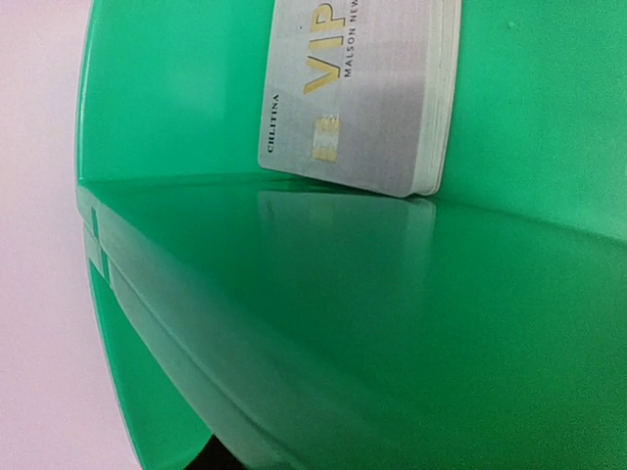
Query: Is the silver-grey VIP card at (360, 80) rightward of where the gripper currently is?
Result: Yes
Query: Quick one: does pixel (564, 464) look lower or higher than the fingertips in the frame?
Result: In the frame, pixel (564, 464) appears lower than the fingertips.
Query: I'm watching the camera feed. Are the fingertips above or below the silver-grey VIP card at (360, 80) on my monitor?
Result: The fingertips appear below the silver-grey VIP card at (360, 80) in the camera image.
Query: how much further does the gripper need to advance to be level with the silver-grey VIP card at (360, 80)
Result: 0.020 meters or so.
